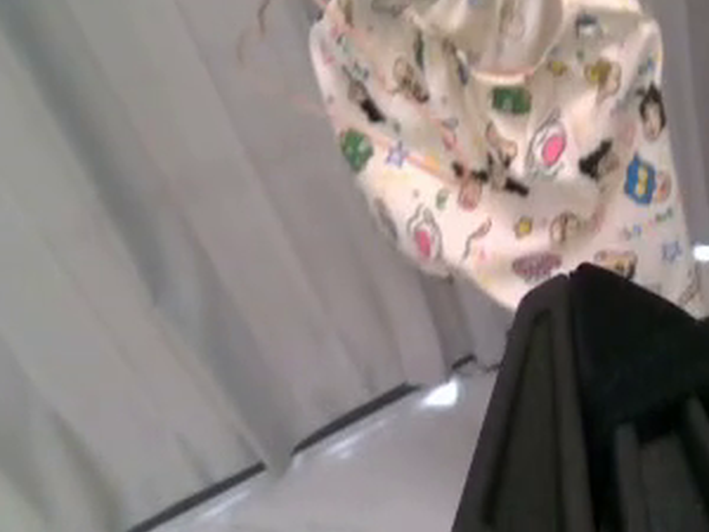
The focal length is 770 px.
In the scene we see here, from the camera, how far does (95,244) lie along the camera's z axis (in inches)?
59.36

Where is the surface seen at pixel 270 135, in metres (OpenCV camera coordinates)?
(-0.150, -0.247, 1.552)

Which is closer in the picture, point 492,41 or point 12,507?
point 492,41

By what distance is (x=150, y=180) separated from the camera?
150.8cm

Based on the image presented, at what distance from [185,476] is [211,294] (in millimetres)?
425

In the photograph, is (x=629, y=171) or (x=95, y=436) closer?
(x=629, y=171)

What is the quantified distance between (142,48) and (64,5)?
0.416 feet

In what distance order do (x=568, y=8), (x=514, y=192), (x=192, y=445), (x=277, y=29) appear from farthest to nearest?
(x=192, y=445) → (x=277, y=29) → (x=514, y=192) → (x=568, y=8)

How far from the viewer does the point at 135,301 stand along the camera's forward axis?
61.70 inches

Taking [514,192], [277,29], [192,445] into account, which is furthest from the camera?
[192,445]

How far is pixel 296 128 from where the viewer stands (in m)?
1.561

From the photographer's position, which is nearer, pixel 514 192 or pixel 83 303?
pixel 514 192

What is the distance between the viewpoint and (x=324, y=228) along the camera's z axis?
65.20 inches

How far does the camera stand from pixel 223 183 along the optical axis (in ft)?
5.101

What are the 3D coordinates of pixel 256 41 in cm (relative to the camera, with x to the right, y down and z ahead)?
(-16.5, -40.3, 147.2)

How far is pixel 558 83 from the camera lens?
0.666 metres

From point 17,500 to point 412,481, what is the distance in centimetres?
76.9

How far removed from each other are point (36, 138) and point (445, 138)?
2.877 feet

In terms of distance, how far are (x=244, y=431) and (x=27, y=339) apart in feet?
1.475

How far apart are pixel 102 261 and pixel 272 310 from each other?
0.342 meters

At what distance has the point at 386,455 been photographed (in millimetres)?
1681

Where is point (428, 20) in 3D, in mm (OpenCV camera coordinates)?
(72, -227, 725)

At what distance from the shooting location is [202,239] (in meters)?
1.577
